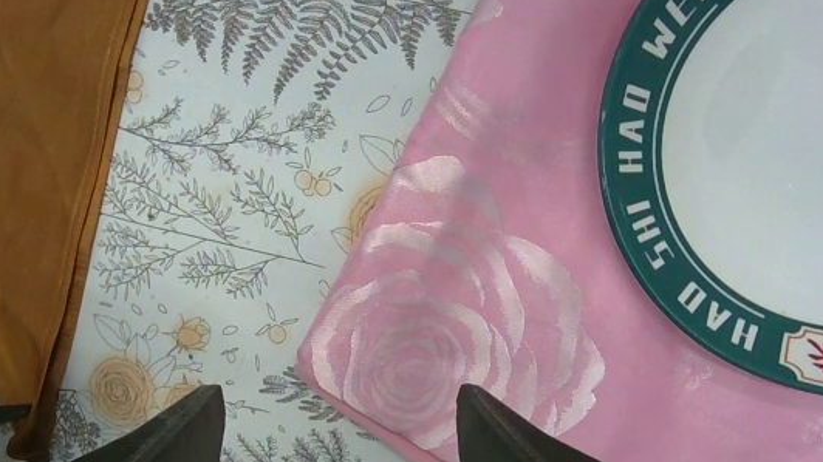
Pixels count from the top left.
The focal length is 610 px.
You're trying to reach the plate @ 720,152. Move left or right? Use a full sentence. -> To bring the tool in line with the plate @ 720,152, nudge it right.
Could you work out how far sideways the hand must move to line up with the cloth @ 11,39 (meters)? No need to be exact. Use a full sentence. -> Measured sideways from the fingers, the position of the cloth @ 11,39 is 0.18m left.
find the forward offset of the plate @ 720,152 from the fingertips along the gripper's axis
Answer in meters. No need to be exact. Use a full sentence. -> To be level with the plate @ 720,152, the gripper must still advance 0.13m.
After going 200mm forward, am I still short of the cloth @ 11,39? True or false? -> True
